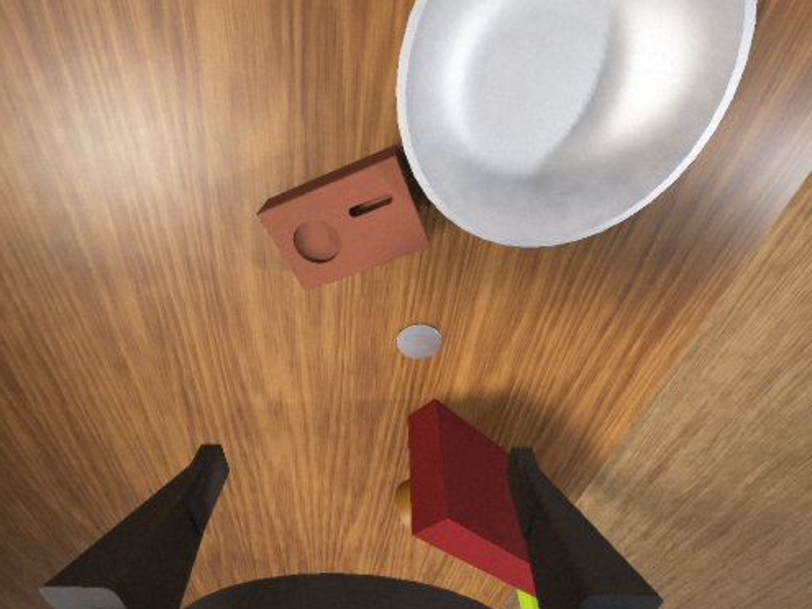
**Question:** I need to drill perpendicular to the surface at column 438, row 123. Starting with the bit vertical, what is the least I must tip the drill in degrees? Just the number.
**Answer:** 42

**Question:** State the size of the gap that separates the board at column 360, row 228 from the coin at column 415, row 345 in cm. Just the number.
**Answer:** 5.0

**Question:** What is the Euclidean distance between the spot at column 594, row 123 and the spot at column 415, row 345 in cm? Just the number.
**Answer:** 13.5

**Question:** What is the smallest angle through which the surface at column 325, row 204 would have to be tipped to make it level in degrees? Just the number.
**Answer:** 0

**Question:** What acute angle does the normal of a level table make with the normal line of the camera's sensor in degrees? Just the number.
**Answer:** 34

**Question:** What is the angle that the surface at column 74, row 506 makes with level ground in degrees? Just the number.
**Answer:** 0

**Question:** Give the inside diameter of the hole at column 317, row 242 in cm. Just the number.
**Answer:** 2.1

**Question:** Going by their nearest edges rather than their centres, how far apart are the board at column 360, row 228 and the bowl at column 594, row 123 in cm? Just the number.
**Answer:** 0.8

